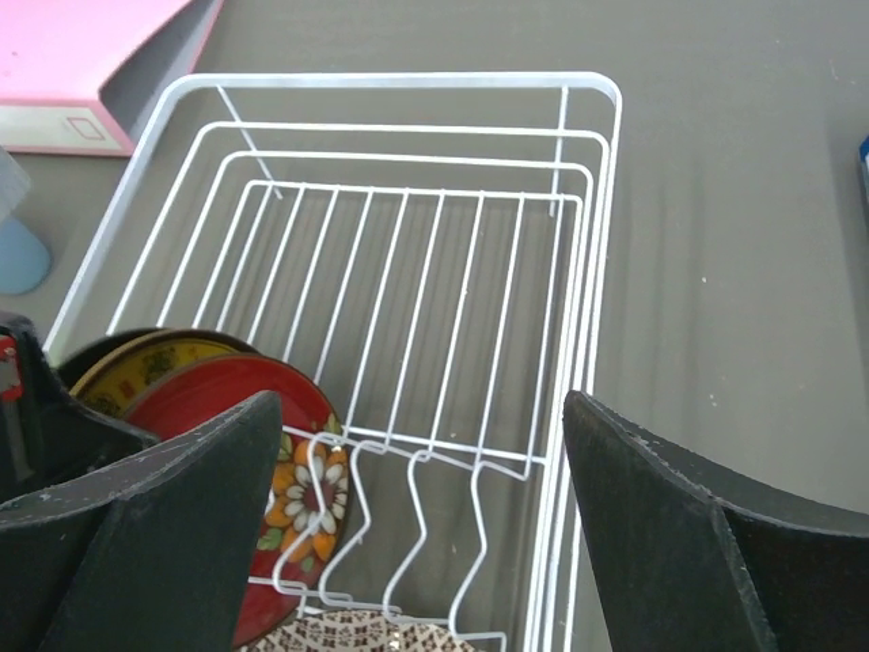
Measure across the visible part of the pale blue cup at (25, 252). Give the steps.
Actual size ≈ 5.9 cm
Edge pixels: (25, 226), (25, 292)
Size in pixels = 292 - 226 = 66 px
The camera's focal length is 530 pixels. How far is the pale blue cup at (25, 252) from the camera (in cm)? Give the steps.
Depth = focal length × actual size / size in pixels = 530 × 5.9 / 66 = 47.4 cm
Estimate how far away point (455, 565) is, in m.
0.329
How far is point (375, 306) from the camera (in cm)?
40.7
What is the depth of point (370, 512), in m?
0.350
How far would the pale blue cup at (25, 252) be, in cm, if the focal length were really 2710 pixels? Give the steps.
Depth = focal length × actual size / size in pixels = 2710 × 5.9 / 66 = 242.3 cm
